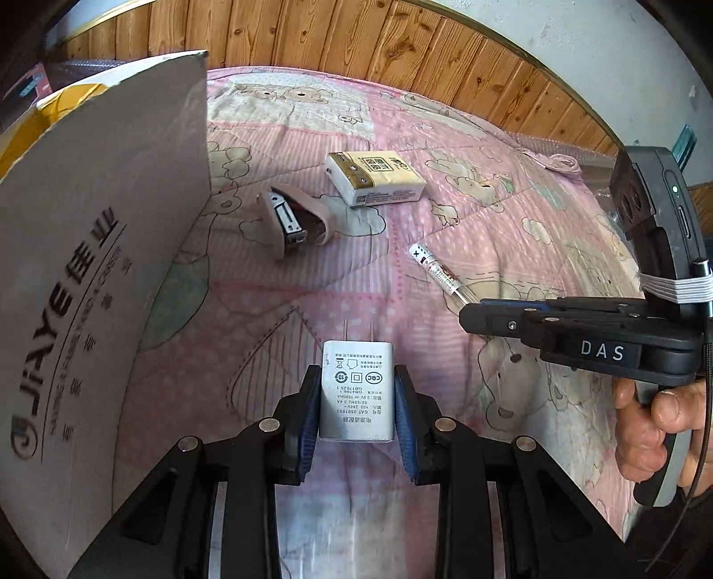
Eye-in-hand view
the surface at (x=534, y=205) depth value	34 centimetres.
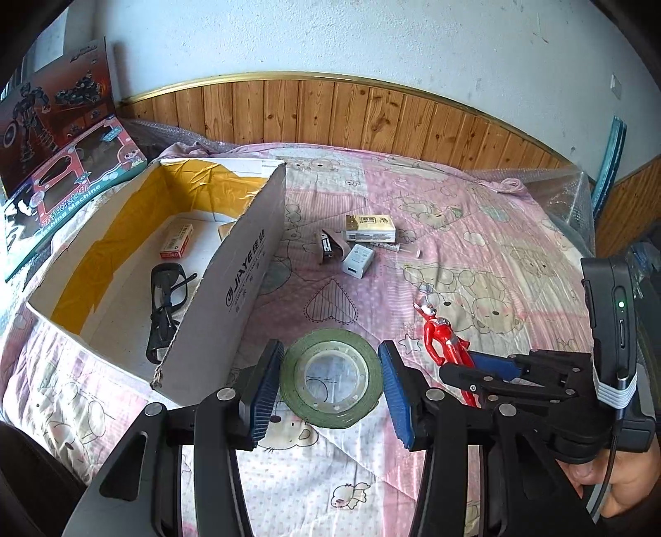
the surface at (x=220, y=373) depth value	21 centimetres.
